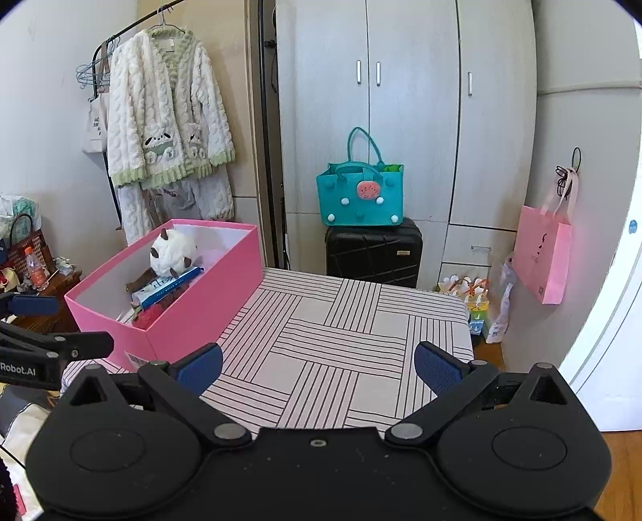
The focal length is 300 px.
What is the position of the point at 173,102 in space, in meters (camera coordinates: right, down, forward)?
(-0.529, -0.645, 0.867)

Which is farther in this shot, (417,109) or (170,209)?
(170,209)

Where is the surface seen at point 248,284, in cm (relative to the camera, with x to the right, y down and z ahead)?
(-11.3, 1.1, 48.2)

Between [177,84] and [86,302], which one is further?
[177,84]

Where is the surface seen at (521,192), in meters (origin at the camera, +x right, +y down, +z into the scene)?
(0.827, -0.346, 0.978)

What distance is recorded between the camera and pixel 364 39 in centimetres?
80.5

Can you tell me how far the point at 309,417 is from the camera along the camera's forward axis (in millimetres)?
303

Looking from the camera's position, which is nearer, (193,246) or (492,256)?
(193,246)

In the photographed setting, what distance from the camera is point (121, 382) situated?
0.08 metres

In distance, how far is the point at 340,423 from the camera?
0.969 feet

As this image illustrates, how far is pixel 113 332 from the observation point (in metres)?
0.29

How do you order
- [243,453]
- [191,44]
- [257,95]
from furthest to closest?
[257,95] > [191,44] > [243,453]

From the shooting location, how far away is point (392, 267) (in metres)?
1.03

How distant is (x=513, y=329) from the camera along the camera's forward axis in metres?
1.03

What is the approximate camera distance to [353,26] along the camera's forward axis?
0.78m

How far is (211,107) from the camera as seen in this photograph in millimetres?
994

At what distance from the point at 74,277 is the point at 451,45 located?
1624mm

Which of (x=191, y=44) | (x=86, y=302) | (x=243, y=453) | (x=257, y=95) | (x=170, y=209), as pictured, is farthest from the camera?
(x=170, y=209)

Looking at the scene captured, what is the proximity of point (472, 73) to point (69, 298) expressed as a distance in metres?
1.28

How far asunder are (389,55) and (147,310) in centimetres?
107.0

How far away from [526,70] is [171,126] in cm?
134.1

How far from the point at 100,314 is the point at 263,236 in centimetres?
119.1

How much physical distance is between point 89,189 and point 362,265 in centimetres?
136.7
